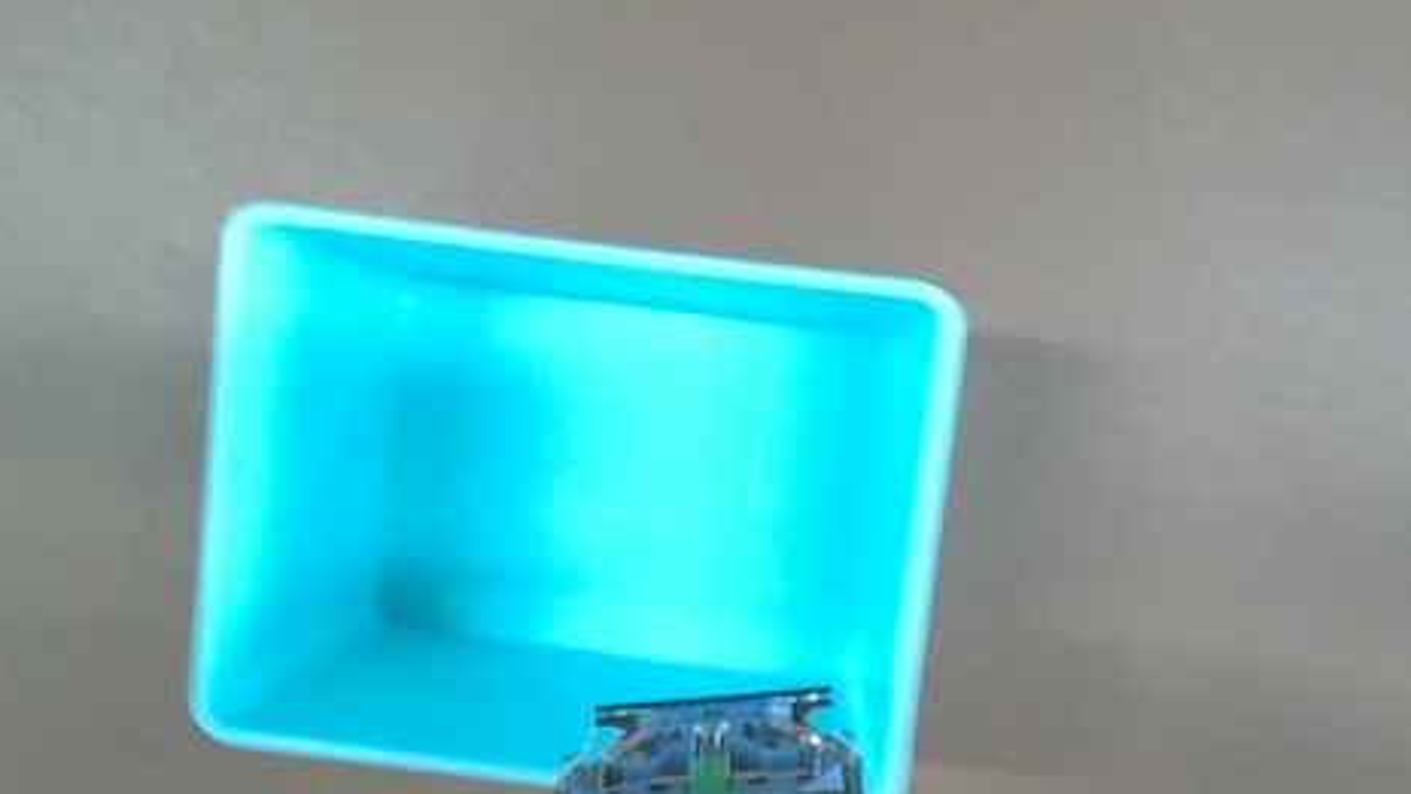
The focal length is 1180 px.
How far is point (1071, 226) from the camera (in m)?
0.291
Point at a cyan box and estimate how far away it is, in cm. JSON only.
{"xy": [536, 476], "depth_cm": 29.9}
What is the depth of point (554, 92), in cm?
29.1
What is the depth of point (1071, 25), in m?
0.286
